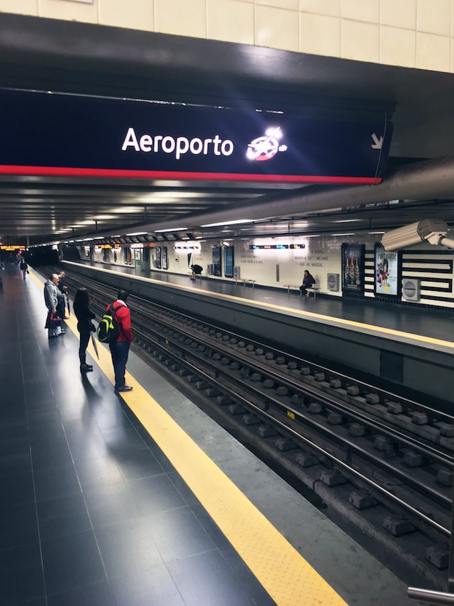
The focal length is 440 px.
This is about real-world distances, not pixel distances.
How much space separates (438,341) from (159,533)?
22.4ft

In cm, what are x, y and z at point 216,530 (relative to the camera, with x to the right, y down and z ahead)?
(-8, 179, 350)

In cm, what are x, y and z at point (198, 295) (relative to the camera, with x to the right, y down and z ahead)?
(-114, -31, 1748)

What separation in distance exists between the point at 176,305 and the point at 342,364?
11391 millimetres

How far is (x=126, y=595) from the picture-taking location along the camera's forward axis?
112 inches

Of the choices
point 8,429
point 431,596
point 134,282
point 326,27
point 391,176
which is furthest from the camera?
point 134,282

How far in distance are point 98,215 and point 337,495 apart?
898 cm

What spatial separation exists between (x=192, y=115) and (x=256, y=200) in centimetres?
443

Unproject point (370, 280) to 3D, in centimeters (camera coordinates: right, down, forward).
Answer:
(453, -71, 1397)

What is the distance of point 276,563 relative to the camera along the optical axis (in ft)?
10.4

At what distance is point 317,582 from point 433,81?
358 cm

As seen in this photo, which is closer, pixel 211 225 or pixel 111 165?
pixel 111 165

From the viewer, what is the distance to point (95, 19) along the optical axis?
7.37ft

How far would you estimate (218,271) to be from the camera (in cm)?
2309

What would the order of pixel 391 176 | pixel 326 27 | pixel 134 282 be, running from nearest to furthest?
pixel 326 27 < pixel 391 176 < pixel 134 282

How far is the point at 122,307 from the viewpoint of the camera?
262 inches

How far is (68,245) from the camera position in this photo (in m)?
39.0

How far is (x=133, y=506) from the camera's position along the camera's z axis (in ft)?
12.5

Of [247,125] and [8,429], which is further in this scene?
[8,429]

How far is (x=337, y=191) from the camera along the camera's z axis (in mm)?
4996

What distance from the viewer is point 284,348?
12570mm

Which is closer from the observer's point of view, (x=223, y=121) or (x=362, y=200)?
(x=223, y=121)

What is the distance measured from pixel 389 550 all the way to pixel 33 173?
4130 millimetres
